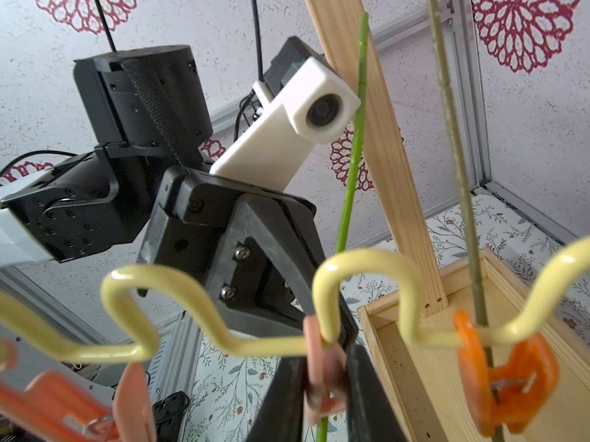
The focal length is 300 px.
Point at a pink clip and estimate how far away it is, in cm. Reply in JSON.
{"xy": [326, 360], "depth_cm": 8.0}
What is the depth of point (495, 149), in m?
0.644
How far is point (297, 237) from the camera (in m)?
0.148
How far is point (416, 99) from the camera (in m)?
0.624
